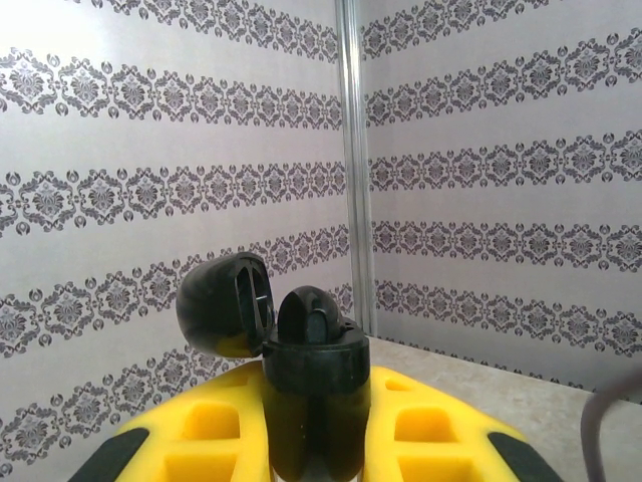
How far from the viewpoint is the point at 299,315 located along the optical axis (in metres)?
0.074

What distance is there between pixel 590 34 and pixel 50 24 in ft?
2.329

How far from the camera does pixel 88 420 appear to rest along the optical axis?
1.653 ft

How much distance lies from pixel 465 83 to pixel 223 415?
74.5cm

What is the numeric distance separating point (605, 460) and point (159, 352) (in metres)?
0.575

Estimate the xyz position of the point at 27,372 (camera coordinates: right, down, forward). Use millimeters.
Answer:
(-333, 148, 453)

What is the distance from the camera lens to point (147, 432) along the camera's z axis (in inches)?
2.41

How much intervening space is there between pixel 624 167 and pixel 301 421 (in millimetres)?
677

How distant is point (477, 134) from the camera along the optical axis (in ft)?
2.253

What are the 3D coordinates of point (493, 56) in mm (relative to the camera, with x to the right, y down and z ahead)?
(297, -311, 649)

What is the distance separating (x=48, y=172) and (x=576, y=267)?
757 millimetres

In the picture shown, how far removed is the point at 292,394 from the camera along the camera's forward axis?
0.068 meters

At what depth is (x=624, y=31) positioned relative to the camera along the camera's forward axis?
1.751 feet

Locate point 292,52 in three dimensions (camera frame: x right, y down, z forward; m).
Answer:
(-0.041, -0.356, 0.731)

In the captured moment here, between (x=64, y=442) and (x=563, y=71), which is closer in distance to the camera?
(x=64, y=442)

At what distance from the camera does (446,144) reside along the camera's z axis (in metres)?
0.728

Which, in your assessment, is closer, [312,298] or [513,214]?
[312,298]

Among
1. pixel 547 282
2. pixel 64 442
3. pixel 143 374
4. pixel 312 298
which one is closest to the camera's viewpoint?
pixel 312 298

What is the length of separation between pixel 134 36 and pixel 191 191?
0.218 meters

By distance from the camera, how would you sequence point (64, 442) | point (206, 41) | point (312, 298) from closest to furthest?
point (312, 298)
point (64, 442)
point (206, 41)

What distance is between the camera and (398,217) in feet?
2.707

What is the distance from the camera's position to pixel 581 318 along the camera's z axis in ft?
2.059

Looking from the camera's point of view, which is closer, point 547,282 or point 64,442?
point 64,442
